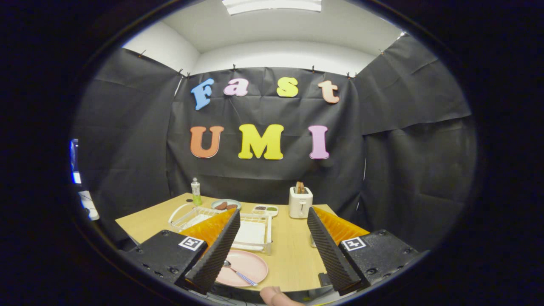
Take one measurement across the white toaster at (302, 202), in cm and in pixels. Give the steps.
Physical size ~ 12.8 cm
Edge pixels: (288, 202), (312, 202)
Apparent size = 312 - 288 = 24 px
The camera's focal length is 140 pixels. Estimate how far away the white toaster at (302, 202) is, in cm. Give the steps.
Distance from the camera = focal length * physical size / apparent size = 140 * 12.8 / 24 = 74.7 cm
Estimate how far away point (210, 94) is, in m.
1.052
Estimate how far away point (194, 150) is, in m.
1.017
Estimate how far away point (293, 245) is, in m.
0.417
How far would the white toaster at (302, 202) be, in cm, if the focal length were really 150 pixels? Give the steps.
Distance from the camera = focal length * physical size / apparent size = 150 * 12.8 / 24 = 80.0 cm
